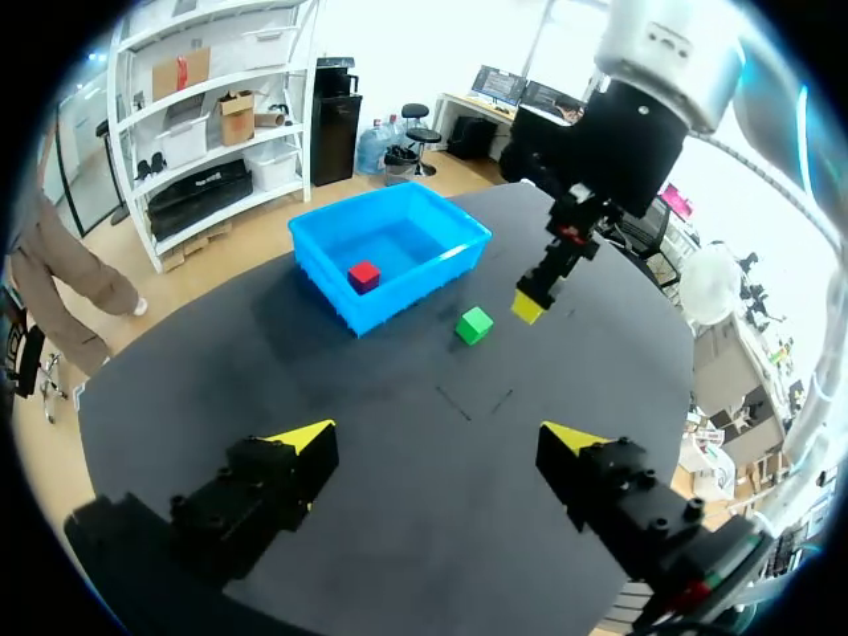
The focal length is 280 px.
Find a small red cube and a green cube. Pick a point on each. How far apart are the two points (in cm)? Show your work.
Small red cube: pixel (363, 274), depth ≈ 32.1 cm
Green cube: pixel (475, 323), depth ≈ 32.4 cm
Offset in the image plane ≈ 14.4 cm
Depth offset = 32.4 − 32.1 = 0.3 cm
Straight-line distance = √(offset in the image plane² + depth offset²) = √(14.4² + 0.3²) = 14.4 cm
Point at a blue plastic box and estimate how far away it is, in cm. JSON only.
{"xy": [422, 241], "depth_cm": 43.2}
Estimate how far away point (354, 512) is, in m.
0.198
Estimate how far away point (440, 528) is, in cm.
20.7
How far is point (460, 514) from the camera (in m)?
0.220
